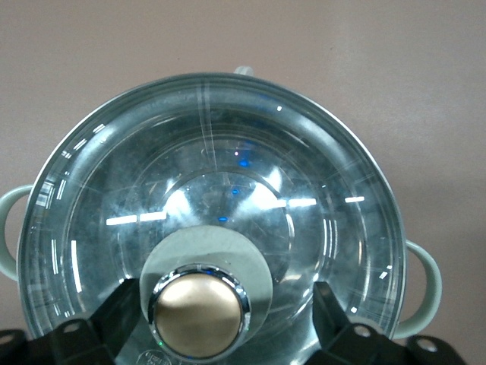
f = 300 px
> How far away from the viewer does the lid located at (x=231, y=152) sit? Roughly is fine.
~190 mm
> Is the gripper pointing at the lid tightly enough, meaning within 30 mm?
nope
